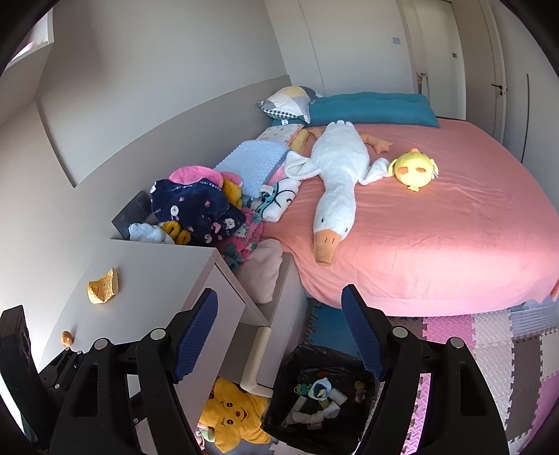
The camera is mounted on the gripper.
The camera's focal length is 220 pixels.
1. Quick one: depth of the surface at 291,119? Give it in centimeters.
153
2. Could you work out the distance between the surface at 261,412 and the surface at 291,119? Give it in centimeters.
189
3. Find which of the surface at 261,412 and the surface at 103,165 lies farther from the camera.
surface at 261,412
